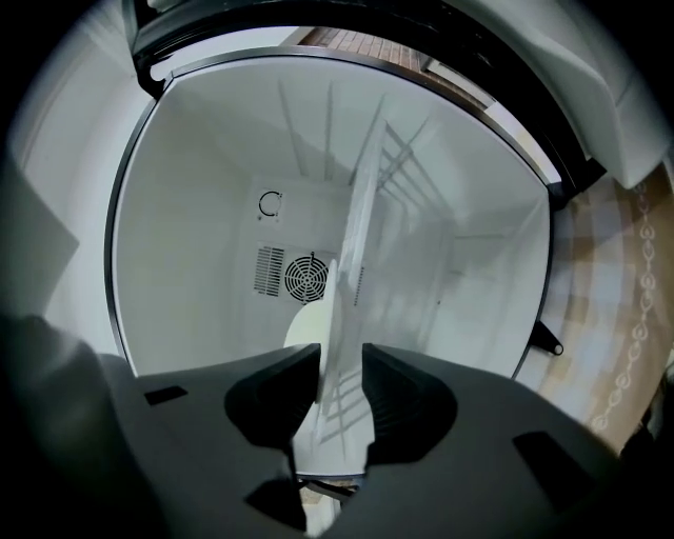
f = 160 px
Input: What depth would a depth sensor at the camera report for the spot at pixel (471, 321)?
[A] 0.05m [B] 0.45m [C] 0.10m [D] 0.22m
Output: [D] 0.22m
Input: how far the spot at pixel (364, 271) from the spot at pixel (382, 298)
[A] 0.05m [B] 0.10m [C] 0.07m
Output: [C] 0.07m
Input: How much more depth does the spot at pixel (283, 332) have than the spot at pixel (260, 177)?
[A] 0.04m [B] 0.09m
Output: [A] 0.04m
Input: Depth of the spot at pixel (393, 231) from the viewer?
[A] 0.09m [B] 0.05m [C] 0.16m [D] 0.29m
Output: [D] 0.29m
Input: How far back from the lens is the spot at pixel (364, 271)?
[A] 0.57m [B] 0.29m [C] 0.08m [D] 0.15m
Output: [B] 0.29m
